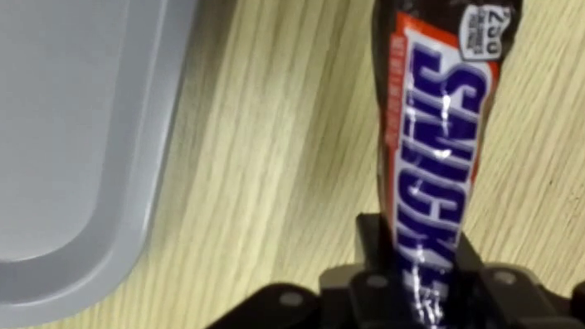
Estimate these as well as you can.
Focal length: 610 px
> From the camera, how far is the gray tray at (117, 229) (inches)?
Looks like 8.4 in.
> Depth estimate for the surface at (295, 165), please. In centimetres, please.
That's 22.4 cm.
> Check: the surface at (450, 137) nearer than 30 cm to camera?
Yep.
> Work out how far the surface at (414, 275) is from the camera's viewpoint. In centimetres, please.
Maybe 14.1 cm.
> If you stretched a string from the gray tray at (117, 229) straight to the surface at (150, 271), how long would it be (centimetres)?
Close to 3.3 cm.
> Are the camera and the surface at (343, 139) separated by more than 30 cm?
Nope.
